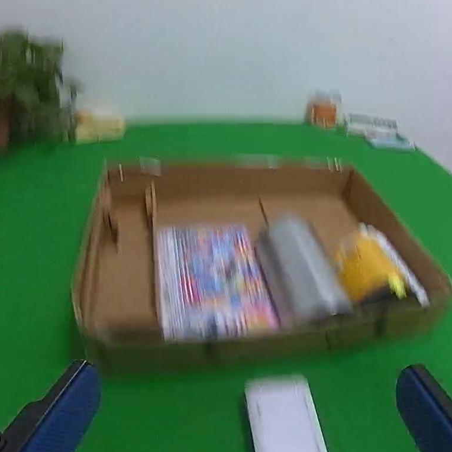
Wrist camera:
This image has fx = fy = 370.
Query: If objects were handed over in order from the top of the image to the bottom, which of the orange jar or the white flat pack would be handed over first?
Result: The orange jar
Query: To get the orange jar centred in the shot as soon as possible, should the camera turn right or left?
Result: Right
